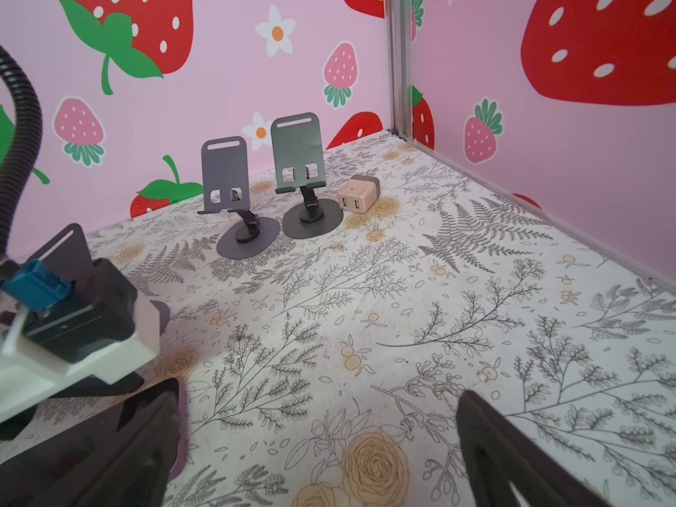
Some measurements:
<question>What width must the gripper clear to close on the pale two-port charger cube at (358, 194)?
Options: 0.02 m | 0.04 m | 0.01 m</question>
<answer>0.04 m</answer>
